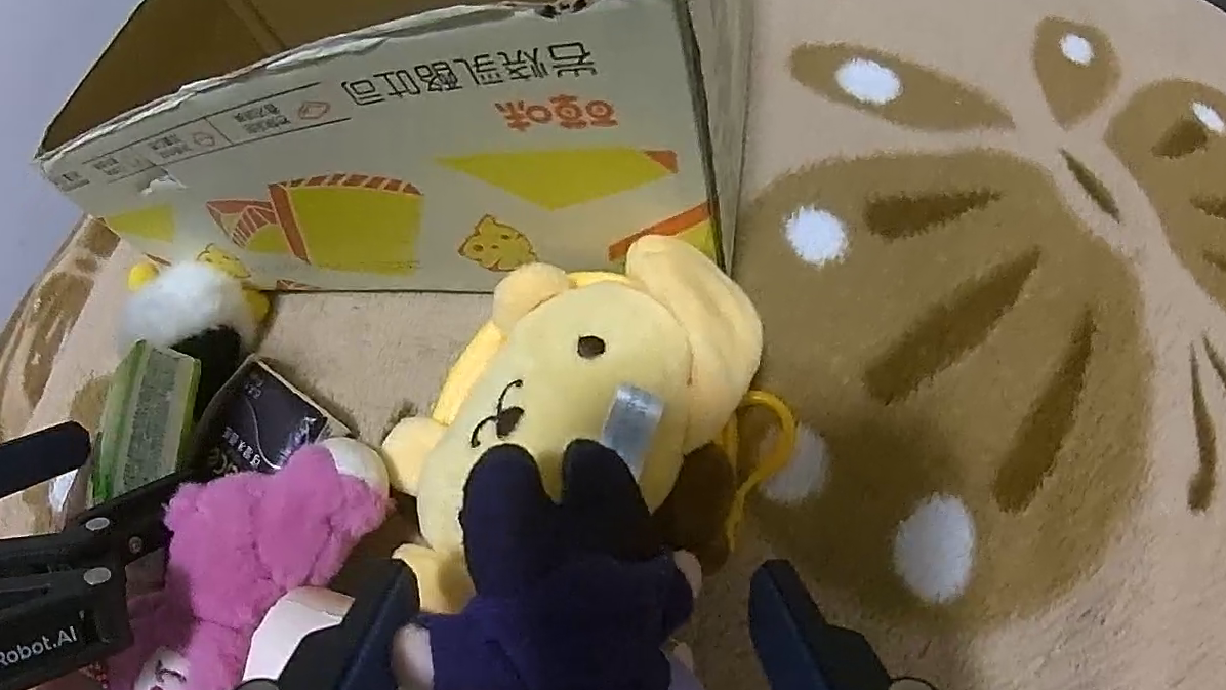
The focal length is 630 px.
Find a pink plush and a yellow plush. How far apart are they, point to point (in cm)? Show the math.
Pink plush: pixel (253, 539), depth ≈ 13.5 cm
Yellow plush: pixel (668, 326), depth ≈ 14.3 cm
Difference in the image plane ≈ 11.0 cm
Depth difference = 14.3 − 13.5 = 0.8 cm
Distance = √(difference in the image plane² + depth difference²) = √(11.0² + 0.8²) = 11.0 cm
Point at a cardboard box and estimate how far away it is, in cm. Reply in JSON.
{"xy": [475, 53], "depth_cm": 10.6}
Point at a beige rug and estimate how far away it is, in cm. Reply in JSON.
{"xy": [1073, 266], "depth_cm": 15.8}
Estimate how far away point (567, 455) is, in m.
0.120
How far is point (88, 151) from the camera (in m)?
0.144
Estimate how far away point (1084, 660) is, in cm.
11.8
